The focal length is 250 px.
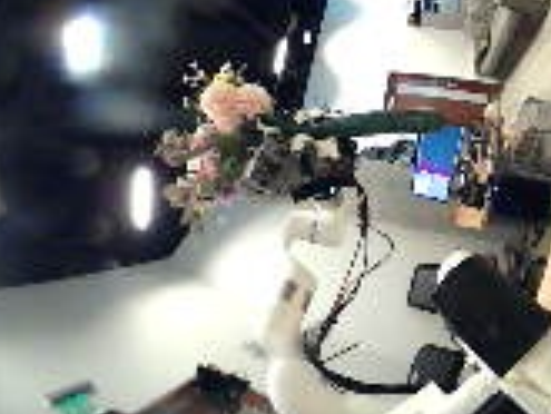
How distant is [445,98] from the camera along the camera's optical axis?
3178 millimetres

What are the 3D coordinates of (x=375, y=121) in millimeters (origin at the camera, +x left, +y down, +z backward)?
(-144, -126, -337)

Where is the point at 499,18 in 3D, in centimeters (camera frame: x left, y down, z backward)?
(-247.5, -220.2, -162.6)

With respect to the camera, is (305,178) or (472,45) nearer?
(305,178)

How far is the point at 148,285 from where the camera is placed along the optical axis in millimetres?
2402

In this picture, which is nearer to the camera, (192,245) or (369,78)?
(192,245)

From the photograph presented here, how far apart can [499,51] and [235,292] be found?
165.01 inches

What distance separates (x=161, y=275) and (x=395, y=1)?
5.87 meters

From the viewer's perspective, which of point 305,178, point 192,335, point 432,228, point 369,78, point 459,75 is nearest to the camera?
point 305,178

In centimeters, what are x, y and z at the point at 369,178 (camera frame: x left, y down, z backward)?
(-109.2, -32.6, -282.5)

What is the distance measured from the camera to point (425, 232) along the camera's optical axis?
2479 millimetres

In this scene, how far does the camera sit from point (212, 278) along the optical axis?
2641 mm

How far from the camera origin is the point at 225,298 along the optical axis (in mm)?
2406

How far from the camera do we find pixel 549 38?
1095 millimetres

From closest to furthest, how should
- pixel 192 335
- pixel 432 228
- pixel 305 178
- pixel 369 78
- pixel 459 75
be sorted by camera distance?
pixel 305 178
pixel 192 335
pixel 432 228
pixel 459 75
pixel 369 78

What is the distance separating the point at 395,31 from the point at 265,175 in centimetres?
496.4

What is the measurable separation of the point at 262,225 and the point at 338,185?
2550 mm

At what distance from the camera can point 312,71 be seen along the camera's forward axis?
4.56 metres

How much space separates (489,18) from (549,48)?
135.1 cm

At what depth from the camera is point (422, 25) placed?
3240 millimetres

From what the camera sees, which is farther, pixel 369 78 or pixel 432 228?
pixel 369 78

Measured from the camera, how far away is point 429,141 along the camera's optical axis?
1.63 meters

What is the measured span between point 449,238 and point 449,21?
12.253ft
